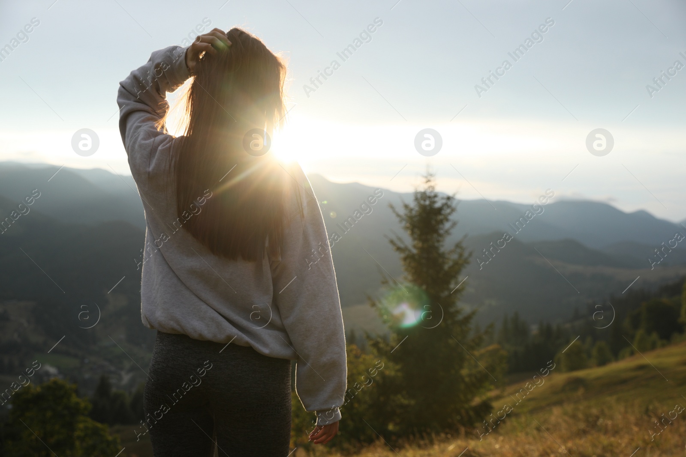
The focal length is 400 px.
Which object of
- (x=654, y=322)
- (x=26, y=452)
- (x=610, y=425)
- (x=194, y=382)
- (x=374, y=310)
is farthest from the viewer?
(x=654, y=322)

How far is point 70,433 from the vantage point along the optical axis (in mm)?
24297

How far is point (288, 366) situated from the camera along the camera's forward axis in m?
1.51

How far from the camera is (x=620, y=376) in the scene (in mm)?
32250

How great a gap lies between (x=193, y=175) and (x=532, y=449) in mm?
4782

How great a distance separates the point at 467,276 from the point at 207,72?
13168 mm

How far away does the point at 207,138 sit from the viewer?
1.42 metres

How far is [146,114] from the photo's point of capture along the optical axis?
5.55 feet

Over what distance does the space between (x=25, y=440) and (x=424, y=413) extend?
23.7 metres

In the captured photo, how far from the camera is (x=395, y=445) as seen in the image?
9492 millimetres

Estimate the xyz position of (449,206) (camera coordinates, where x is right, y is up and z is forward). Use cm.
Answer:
(414, 86, 1539)

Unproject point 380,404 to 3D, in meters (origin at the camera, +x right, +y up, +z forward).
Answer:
(1.41, -6.54, 14.80)

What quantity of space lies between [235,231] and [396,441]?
11831mm

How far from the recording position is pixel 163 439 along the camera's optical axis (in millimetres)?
1483

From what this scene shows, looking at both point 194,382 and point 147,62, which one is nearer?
point 194,382

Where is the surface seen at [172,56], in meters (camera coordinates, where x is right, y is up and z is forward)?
(-0.74, 0.75, 1.73)

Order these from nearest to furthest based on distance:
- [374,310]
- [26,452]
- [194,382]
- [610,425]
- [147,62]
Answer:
[194,382] → [147,62] → [610,425] → [374,310] → [26,452]

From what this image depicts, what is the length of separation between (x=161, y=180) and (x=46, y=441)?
30.8 metres

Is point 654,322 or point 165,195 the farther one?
point 654,322

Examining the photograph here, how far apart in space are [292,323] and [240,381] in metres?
0.27

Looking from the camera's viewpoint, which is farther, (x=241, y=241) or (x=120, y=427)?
(x=120, y=427)

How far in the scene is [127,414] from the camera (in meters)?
54.2

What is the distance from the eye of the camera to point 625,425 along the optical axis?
5.61 m
